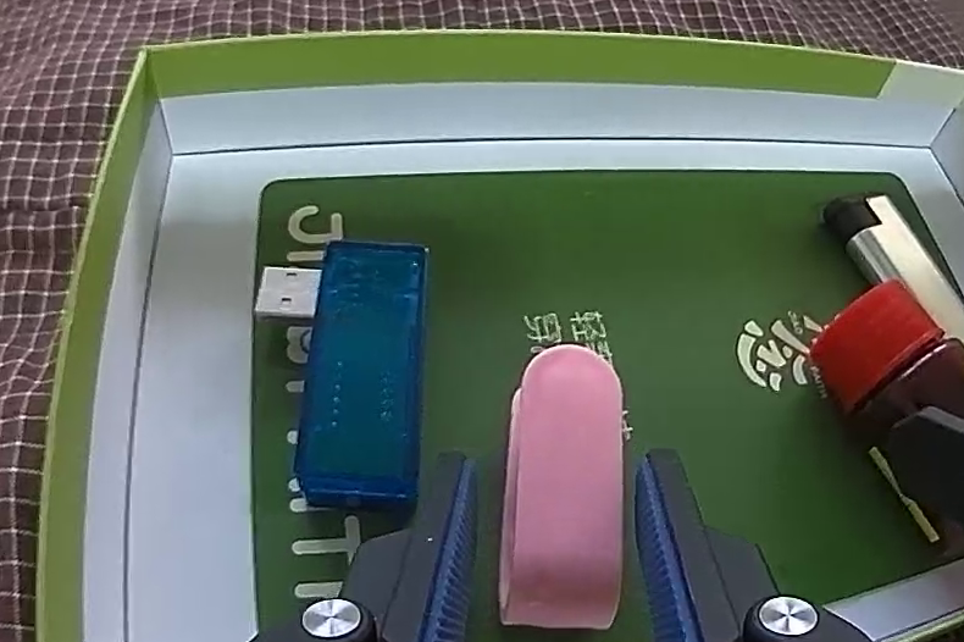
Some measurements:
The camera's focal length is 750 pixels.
The camera is separated from the blue USB block by 122 millimetres.
The real-world width of the blue USB block is close to 21 millimetres.
